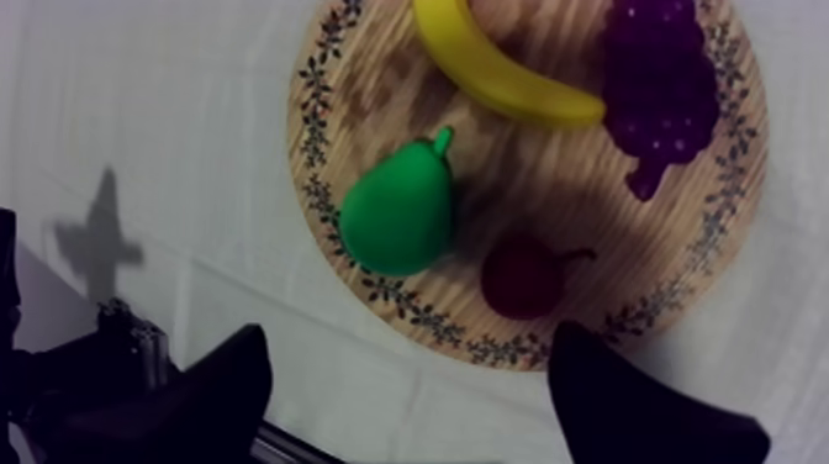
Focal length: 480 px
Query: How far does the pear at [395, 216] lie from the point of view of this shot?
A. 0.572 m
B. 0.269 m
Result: B. 0.269 m
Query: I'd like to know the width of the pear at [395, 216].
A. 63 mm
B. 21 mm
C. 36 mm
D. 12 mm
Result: A. 63 mm
